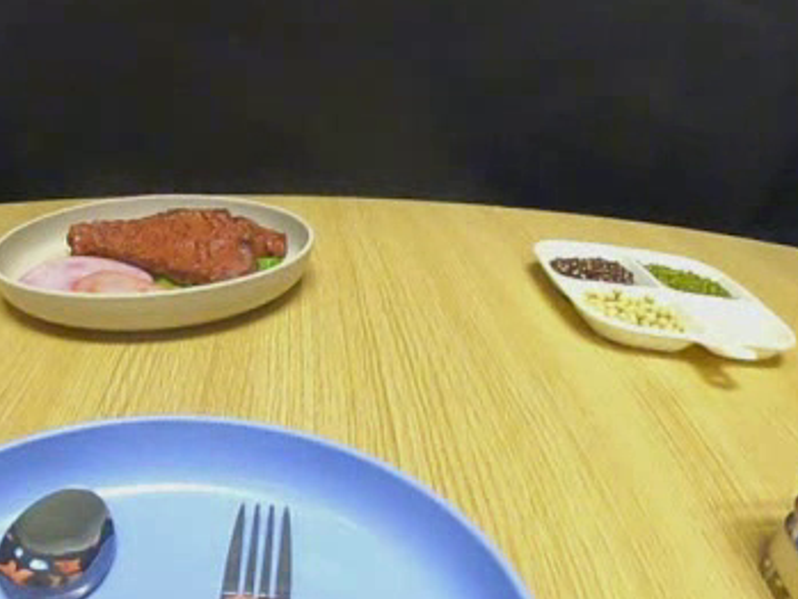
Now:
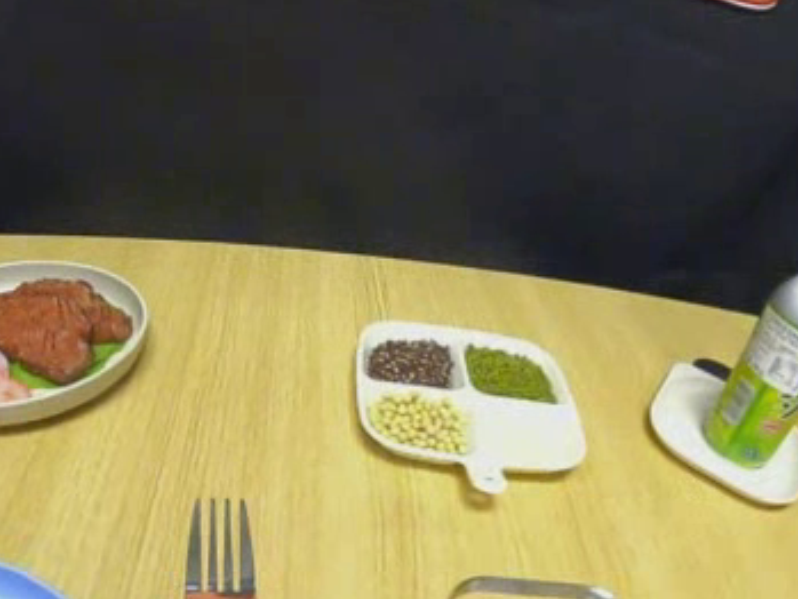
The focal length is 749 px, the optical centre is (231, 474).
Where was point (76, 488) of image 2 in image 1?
[283, 382]
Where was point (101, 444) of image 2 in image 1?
[294, 343]
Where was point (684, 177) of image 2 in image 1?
[760, 126]
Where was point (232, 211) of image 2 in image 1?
[330, 176]
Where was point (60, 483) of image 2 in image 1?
[260, 379]
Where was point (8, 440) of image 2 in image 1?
[174, 344]
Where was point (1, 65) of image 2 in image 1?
[78, 31]
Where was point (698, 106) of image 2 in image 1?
[762, 56]
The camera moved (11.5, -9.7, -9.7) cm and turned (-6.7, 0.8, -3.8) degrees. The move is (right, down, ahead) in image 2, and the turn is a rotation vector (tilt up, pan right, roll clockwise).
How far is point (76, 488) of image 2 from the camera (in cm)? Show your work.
Same point in image 1: (283, 382)
Lens distortion: too large to triangulate
Depth ≈ 43.8 cm
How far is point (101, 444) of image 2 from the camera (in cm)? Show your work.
Same point in image 1: (294, 343)
Lens distortion: too large to triangulate
Depth ≈ 46.9 cm
